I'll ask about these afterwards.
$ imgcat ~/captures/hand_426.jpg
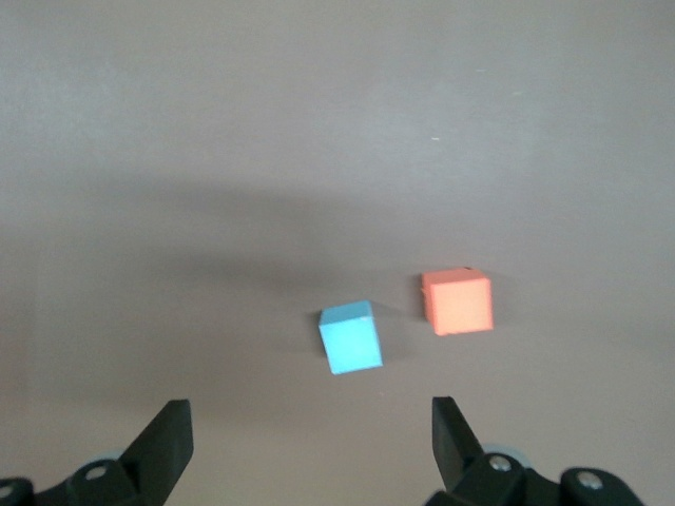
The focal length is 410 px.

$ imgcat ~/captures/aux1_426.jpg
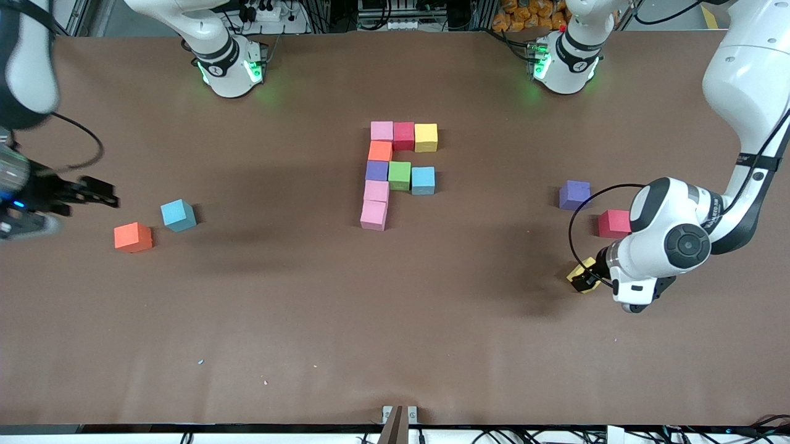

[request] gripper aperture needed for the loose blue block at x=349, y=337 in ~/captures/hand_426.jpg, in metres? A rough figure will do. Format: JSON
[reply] {"result_m": 0.06}
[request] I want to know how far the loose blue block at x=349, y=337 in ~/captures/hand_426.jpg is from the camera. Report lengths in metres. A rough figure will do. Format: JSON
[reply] {"result_m": 0.46}
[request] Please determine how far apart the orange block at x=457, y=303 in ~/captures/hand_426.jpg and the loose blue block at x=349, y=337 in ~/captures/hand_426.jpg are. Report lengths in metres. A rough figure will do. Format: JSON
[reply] {"result_m": 0.12}
